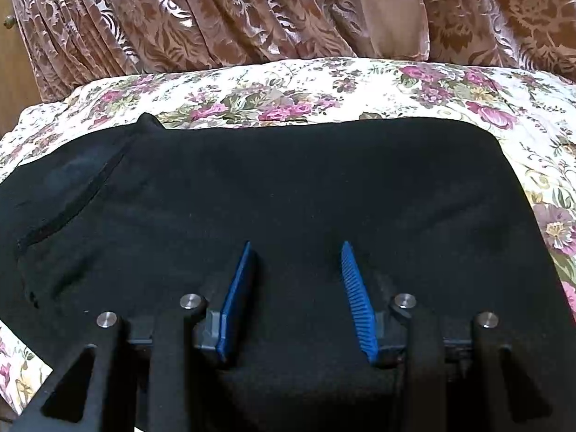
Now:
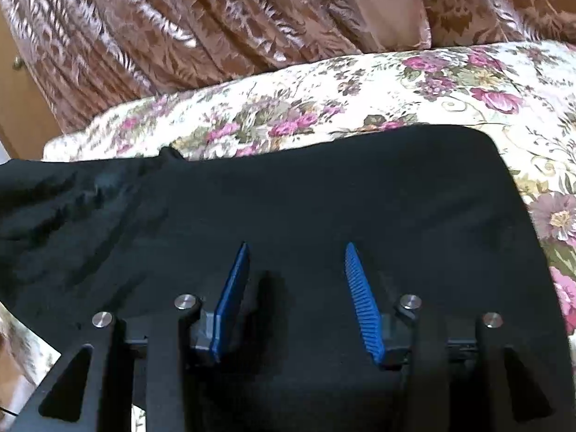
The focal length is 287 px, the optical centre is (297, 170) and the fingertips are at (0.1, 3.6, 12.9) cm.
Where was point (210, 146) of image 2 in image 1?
[195, 123]
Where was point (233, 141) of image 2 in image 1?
[220, 121]
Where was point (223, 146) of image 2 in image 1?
[209, 124]
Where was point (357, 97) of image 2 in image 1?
[352, 94]
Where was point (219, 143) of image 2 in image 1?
[204, 121]
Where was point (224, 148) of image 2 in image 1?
[210, 126]
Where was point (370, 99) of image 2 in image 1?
[366, 98]
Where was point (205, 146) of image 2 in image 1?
[189, 123]
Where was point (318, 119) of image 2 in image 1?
[311, 109]
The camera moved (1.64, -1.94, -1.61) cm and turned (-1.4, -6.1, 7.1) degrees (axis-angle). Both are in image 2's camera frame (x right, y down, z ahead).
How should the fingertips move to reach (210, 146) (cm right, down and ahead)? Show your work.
Same point in image 1: (195, 123)
Lens distortion: small
Without the rotation = (195, 123) rotated by (1.4, 6.1, -7.1) degrees = (223, 128)
Shift in y = 128 - 146 = -18 px
Pixels from centre = 128 - 170 = -42 px
Depth = (focal length × move down - pixels from centre × move ahead) / shift = (287 × (-1.94) - (-42) × (-1.61)) / (-18) = (-556.78 - 67.62) / (-18) = -624.4 / (-18) = 34.7 cm
Right of the camera ≈ -10.9 cm
Down from the camera ≈ -3.0 cm
From the fingertips = (right, down, depth) - fingertips = (-10.9, -3.0, 34.7) - (0.1, 3.6, 12.9) = (-11.0, -6.6, 21.8) cm
Would closing now pinch that exact spot? no
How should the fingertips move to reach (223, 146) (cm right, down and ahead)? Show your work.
Same point in image 1: (209, 124)
Lens distortion: small
Without the rotation = (209, 124) rotated by (1.4, 6.1, -7.1) degrees = (236, 127)
Shift in y = 127 - 146 = -19 px
Pixels from centre = 127 - 170 = -43 px
Depth = (focal length × move down - pixels from centre × move ahead) / shift = (287 × (-1.94) - (-43) × (-1.61)) / (-19) = (-556.78 - 69.23) / (-19) = -626.01 / (-19) = 32.9 cm
Right of the camera ≈ -8.7 cm
Down from the camera ≈ -2.8 cm
From the fingertips = (right, down, depth) - fingertips = (-8.7, -2.8, 32.9) - (0.1, 3.6, 12.9) = (-8.8, -6.4, 20.0) cm
Would closing now pinch that exact spot? no
